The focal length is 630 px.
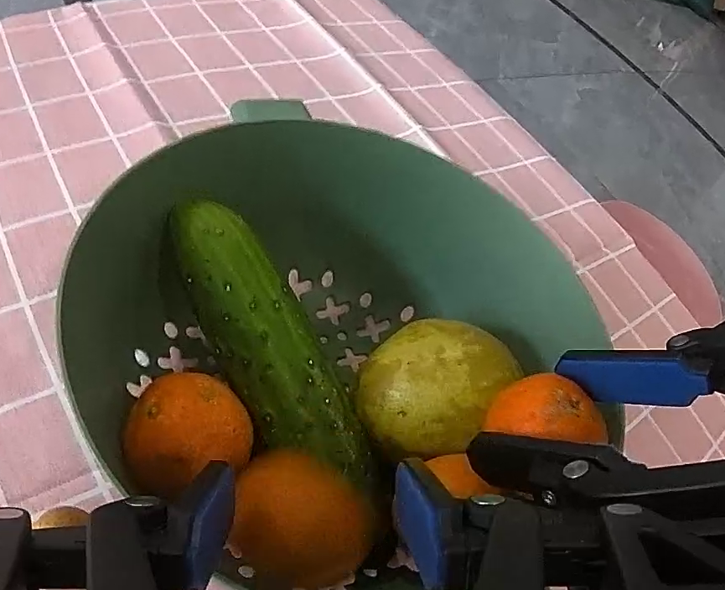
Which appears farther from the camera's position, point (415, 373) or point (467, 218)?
point (467, 218)

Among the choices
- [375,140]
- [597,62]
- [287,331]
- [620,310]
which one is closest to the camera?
[287,331]

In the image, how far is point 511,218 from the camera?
0.25 meters

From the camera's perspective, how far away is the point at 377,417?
217 millimetres

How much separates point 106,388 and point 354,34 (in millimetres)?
375

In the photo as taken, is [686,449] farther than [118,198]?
Yes

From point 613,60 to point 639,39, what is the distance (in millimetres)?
432

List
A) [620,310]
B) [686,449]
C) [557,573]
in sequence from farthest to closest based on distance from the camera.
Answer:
[620,310]
[686,449]
[557,573]

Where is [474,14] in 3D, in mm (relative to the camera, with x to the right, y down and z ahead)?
(319, -775, 1594)

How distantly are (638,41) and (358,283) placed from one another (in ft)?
7.31

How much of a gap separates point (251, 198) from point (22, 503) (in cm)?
14.9

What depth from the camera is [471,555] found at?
9.4cm

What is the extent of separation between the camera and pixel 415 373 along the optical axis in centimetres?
21.4

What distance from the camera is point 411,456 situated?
213 millimetres

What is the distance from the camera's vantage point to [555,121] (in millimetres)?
1349

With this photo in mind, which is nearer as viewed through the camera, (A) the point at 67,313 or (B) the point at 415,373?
(A) the point at 67,313

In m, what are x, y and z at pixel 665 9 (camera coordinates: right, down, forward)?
(1.526, -1.425, 2.623)

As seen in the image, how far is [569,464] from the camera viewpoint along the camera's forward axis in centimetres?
14.7

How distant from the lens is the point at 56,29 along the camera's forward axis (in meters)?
0.36

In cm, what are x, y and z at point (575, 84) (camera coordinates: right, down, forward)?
(56.8, -55.9, 152.9)

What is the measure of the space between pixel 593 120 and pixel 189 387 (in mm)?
1458

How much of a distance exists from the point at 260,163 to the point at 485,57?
52.86 inches

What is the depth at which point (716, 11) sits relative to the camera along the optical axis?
3.16 meters
